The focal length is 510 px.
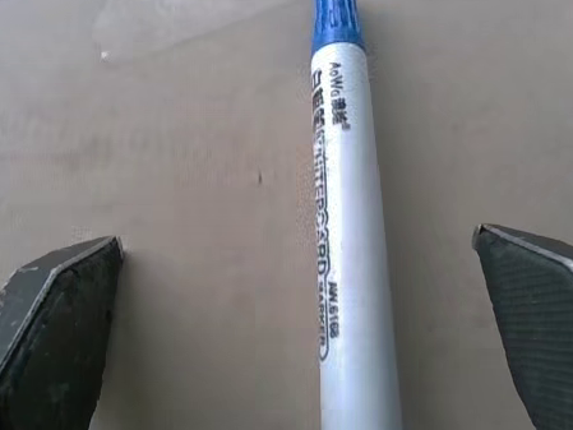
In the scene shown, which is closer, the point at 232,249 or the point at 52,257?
the point at 52,257

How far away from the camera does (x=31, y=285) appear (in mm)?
69

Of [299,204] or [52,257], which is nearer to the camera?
[52,257]

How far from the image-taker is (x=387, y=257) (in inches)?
3.78

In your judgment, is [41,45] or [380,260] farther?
[41,45]

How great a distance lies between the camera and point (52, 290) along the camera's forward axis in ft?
0.224

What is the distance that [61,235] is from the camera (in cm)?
10.2

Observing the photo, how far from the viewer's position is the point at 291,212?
0.356 feet

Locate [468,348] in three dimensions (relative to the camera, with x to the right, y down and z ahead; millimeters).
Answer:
(35, 26, 97)

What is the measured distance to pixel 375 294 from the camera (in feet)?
0.295

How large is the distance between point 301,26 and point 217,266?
0.236 feet

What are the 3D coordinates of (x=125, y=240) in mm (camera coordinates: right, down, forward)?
(-33, 5, 103)

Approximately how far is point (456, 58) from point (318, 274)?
7.2 centimetres

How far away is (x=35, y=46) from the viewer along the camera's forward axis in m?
0.126

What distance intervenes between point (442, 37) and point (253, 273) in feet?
0.274

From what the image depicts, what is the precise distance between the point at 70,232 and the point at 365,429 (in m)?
0.069

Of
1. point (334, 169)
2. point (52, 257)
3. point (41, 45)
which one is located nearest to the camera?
point (52, 257)

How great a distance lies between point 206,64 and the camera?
0.415 ft

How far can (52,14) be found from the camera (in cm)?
13.2

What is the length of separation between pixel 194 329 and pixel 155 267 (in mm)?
16

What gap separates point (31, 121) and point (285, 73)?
62 mm

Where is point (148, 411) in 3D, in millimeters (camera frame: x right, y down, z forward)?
(-24, 35, 87)

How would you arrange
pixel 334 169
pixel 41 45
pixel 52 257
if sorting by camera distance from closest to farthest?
pixel 52 257 → pixel 334 169 → pixel 41 45
